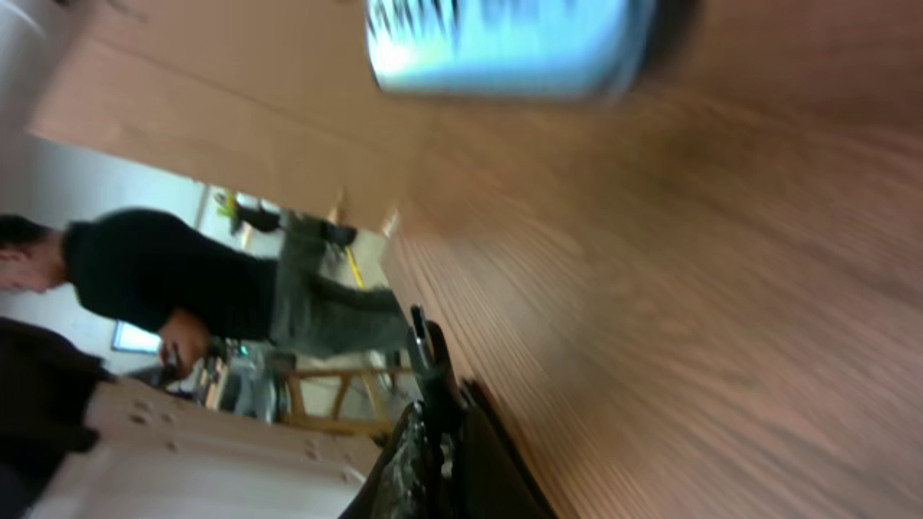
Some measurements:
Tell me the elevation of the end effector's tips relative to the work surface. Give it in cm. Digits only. 27.3
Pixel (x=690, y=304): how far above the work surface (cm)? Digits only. 0.0
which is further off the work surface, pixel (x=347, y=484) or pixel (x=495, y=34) pixel (x=495, y=34)
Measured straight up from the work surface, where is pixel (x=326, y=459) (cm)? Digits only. 21.6
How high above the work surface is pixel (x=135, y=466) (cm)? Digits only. 32.3
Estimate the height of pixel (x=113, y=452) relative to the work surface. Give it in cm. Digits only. 33.3
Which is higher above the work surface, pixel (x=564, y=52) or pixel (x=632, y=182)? pixel (x=564, y=52)
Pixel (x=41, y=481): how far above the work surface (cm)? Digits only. 35.7
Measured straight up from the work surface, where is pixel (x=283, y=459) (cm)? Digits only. 24.5
